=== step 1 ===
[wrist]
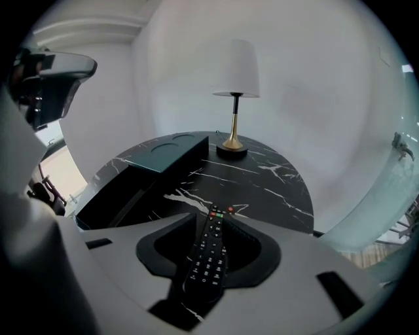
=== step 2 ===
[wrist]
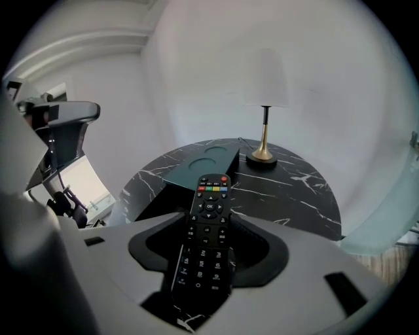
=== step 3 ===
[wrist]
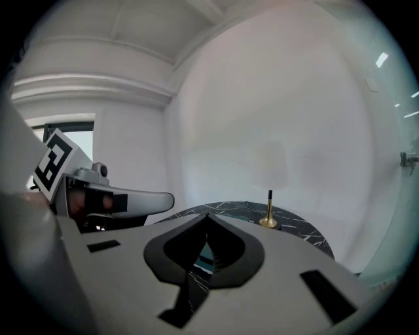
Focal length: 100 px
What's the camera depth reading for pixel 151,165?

1359mm

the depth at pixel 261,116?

559mm

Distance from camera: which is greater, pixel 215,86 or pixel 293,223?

pixel 215,86

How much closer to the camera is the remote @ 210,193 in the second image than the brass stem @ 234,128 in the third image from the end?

224mm

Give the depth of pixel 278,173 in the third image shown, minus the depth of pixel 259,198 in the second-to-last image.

73mm

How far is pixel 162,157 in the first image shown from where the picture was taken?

218mm

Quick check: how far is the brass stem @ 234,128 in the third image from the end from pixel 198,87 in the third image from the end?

459mm

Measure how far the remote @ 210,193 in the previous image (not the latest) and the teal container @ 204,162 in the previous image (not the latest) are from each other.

175mm

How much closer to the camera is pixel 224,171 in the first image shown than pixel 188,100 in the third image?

732mm

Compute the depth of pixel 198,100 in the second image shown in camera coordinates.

671mm

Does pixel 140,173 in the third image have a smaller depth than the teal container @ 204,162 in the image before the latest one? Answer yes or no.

no

